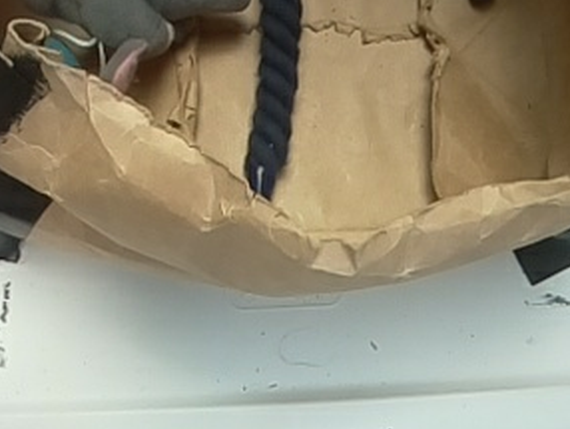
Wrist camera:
Compute the depth of pixel (549,40) in camera coordinates. Roughly is fine. Answer: Pixel (549,40) lies at roughly 31 cm from the camera.
Is pixel (134,218) more than 30 cm from where the picture was taken? True or false? Answer: false
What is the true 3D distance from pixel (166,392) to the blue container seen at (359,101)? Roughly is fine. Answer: I can't see the blue container here.
What distance separates the white plastic lid-like table seen at (276,364) from the camera? Roughly is fine. Answer: The z-distance from the camera to the white plastic lid-like table seen at (276,364) is 28 cm.
